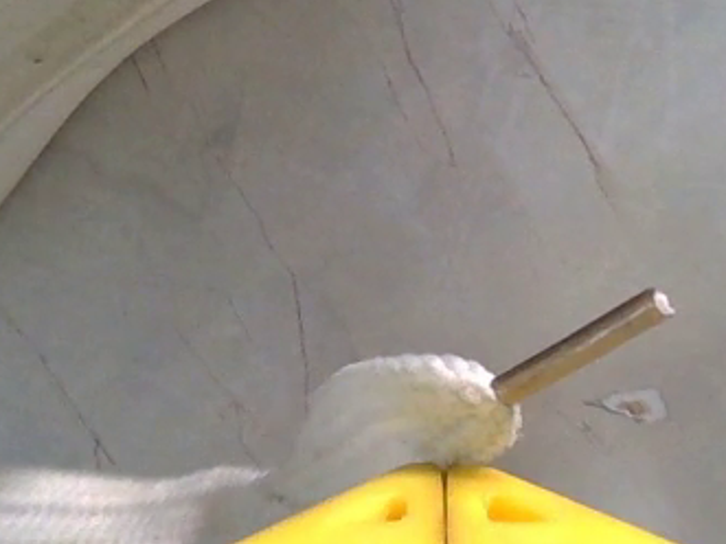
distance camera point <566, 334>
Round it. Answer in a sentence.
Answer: It's roughly 0.12 metres from the lens.
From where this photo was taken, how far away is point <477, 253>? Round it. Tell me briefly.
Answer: About 0.13 metres.
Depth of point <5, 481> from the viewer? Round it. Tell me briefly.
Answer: 0.17 metres.
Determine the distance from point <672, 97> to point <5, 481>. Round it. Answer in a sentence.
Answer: It comes to 0.14 metres.
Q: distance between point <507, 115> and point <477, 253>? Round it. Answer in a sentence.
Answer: It's about 0.02 metres.
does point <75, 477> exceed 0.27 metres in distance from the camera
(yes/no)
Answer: No.
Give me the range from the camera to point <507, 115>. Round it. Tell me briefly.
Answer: Depth: 0.12 metres.
